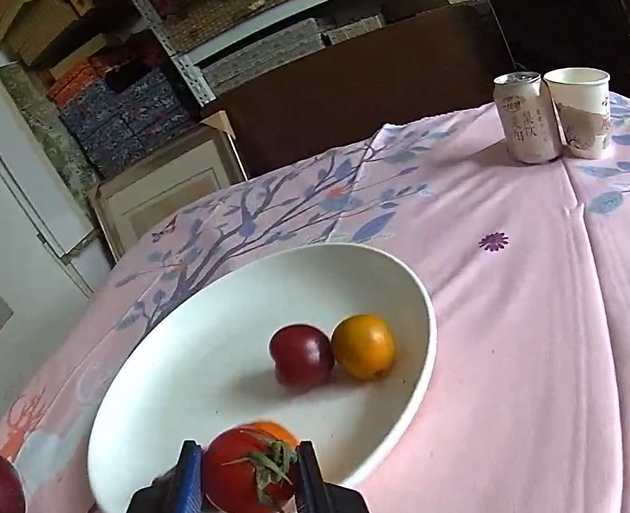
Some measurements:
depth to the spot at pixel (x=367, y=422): 217 millimeters
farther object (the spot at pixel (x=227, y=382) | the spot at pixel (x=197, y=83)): the spot at pixel (x=197, y=83)
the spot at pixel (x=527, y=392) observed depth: 201 millimeters
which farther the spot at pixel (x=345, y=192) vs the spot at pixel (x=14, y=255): the spot at pixel (x=14, y=255)
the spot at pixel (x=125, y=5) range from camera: 1328 millimeters
